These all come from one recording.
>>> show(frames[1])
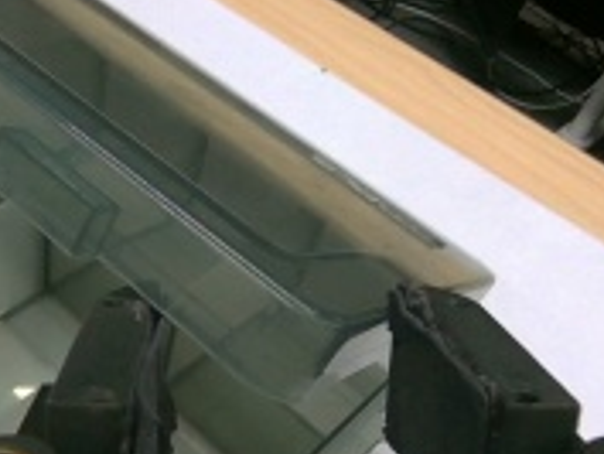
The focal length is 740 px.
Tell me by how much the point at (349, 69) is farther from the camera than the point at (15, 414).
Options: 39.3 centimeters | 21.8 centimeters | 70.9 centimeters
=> 21.8 centimeters
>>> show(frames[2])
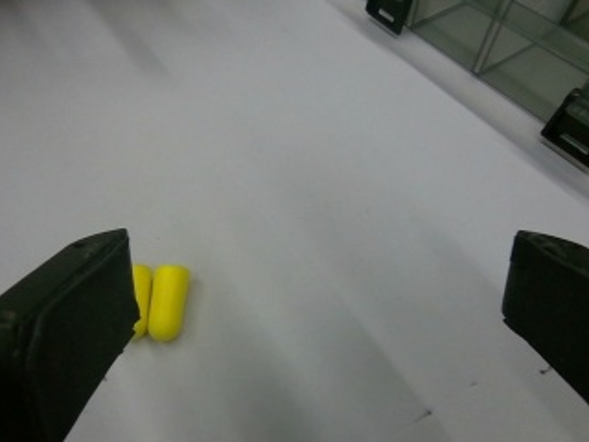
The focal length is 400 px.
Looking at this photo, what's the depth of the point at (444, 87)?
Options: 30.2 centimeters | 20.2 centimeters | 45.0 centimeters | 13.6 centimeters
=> 20.2 centimeters
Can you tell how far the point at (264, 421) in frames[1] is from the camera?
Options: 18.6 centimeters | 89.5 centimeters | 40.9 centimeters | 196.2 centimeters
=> 18.6 centimeters
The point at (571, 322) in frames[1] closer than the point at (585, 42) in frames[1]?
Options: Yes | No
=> Yes
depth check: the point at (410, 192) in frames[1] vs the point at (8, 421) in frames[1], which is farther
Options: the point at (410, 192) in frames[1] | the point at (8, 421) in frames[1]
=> the point at (410, 192) in frames[1]
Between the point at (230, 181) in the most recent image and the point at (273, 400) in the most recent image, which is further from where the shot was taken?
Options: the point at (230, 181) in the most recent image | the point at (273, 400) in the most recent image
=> the point at (230, 181) in the most recent image
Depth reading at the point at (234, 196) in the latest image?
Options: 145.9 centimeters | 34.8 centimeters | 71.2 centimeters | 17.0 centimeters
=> 17.0 centimeters
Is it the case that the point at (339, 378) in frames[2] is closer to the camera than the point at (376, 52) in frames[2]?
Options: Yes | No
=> Yes
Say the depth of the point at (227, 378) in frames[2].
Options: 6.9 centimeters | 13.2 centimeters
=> 13.2 centimeters
